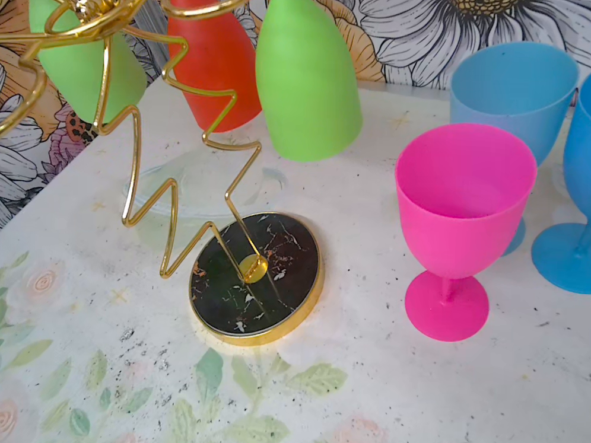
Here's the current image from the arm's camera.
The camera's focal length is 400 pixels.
Find the distance between the point at [334, 295] and the camera.
(A) 0.920 m
(B) 0.418 m
Answer: B
Tell me: the point at [59, 217] or the point at [135, 300], which is nearer the camera?
(A) the point at [135, 300]
(B) the point at [59, 217]
Answer: A
Say how far the point at [135, 300] is from the point at [114, 56].
(A) 0.171 m
(B) 0.296 m
Answer: B
Not the pixel distance, the real one: how far is the point at [74, 163] from the point at [334, 295]?
(A) 0.820 m
(B) 0.549 m
(C) 1.224 m
(D) 0.368 m
Answer: B
From this vantage point, how far off is the point at [114, 56]?
(A) 0.136 m
(B) 0.275 m
Answer: B
What's the camera's distance to the point at [448, 26]?
(A) 0.534 m
(B) 0.921 m
Answer: A
